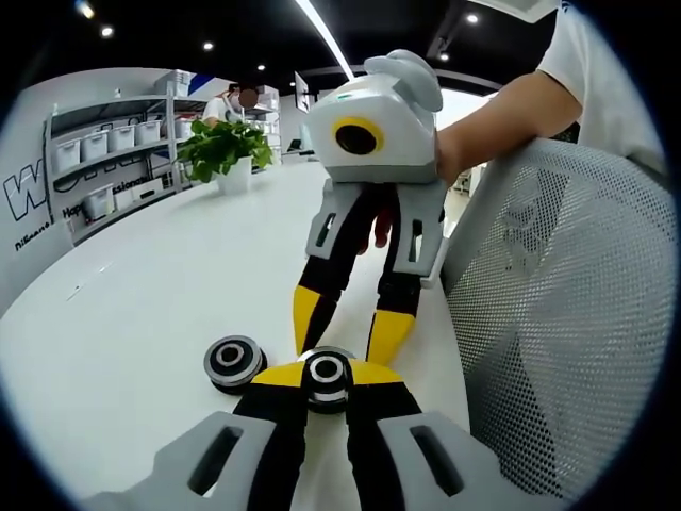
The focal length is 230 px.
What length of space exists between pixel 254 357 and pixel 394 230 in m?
0.121

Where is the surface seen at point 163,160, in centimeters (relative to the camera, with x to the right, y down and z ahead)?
(-219.2, -125.7, 201.4)

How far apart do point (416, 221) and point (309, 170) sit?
1.185 metres

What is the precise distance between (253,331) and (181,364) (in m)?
0.071

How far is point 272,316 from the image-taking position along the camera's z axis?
19.1 cm

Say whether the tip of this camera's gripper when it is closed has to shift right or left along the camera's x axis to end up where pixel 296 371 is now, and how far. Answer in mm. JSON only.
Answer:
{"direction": "left", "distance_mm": 22}

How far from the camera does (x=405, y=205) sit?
0.134 meters

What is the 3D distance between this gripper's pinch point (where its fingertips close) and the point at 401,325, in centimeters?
3.9

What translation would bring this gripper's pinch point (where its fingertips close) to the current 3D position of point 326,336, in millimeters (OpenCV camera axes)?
(-12, 2, 54)

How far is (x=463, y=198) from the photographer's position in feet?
13.238

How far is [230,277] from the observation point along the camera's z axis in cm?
24.7

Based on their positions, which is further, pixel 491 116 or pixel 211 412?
pixel 491 116

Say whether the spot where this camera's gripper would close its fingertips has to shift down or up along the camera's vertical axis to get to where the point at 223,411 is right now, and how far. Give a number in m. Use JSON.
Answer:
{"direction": "down", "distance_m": 0.039}

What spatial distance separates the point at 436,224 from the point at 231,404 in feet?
0.565

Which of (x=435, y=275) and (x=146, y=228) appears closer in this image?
(x=435, y=275)

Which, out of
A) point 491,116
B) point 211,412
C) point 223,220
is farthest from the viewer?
point 223,220

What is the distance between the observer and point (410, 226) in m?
0.129

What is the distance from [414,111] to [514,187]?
15.6cm

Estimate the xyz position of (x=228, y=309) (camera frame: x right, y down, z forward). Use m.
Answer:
(-0.105, 0.048, 0.198)

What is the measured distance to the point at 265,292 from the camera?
0.223 meters

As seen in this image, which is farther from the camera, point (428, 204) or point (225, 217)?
point (225, 217)

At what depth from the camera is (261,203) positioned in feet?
1.817

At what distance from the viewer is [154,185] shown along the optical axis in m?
1.781

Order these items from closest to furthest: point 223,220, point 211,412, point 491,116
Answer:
point 211,412
point 491,116
point 223,220

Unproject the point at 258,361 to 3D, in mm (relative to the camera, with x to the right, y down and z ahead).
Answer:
(-50, 65, 128)

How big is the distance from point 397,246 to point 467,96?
21.641 ft

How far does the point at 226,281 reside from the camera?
239 mm
